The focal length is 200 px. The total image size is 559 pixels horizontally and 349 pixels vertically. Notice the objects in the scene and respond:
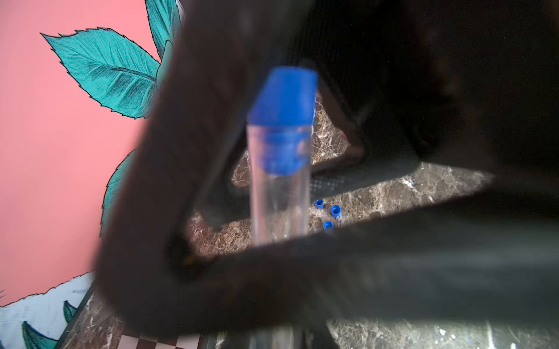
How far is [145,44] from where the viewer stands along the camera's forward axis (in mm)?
441

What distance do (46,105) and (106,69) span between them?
0.116 meters

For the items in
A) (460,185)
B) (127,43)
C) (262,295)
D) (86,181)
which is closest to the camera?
(262,295)

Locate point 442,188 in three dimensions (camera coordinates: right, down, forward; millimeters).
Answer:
(269, 30, 313)

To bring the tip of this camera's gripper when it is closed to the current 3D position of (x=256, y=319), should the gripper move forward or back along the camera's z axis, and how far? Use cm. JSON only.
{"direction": "back", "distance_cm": 6.1}

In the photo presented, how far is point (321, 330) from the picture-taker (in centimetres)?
5.0

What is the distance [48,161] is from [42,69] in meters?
0.137

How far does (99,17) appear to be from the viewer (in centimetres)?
36.0

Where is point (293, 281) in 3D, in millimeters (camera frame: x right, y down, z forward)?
(3, 16, 30)

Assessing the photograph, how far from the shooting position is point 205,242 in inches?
14.34

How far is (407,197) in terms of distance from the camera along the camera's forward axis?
0.320 metres

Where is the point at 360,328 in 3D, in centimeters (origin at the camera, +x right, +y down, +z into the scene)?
(11.2, 19.7, 25.7)

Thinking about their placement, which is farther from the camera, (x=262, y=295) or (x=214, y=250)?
(x=214, y=250)

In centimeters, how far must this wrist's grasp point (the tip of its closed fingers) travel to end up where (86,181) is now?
45.6

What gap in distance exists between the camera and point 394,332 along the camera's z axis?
0.248m

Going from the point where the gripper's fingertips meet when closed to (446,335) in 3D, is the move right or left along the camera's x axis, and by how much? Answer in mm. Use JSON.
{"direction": "right", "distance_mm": 207}

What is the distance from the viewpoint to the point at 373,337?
251mm

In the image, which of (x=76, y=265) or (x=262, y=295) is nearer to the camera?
(x=262, y=295)

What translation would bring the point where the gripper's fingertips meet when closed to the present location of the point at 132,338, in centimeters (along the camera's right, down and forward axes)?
(-21.0, 18.3, 19.3)

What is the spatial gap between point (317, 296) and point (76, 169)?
49.4 cm

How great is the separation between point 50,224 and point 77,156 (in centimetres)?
11.7

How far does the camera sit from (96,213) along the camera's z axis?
395 millimetres

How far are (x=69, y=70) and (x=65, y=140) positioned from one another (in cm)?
11.3

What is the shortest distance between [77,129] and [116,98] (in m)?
0.090

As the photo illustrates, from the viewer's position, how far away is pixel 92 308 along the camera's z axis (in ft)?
1.160

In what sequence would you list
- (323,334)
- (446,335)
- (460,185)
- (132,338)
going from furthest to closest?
(460,185)
(132,338)
(446,335)
(323,334)

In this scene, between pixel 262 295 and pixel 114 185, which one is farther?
pixel 114 185
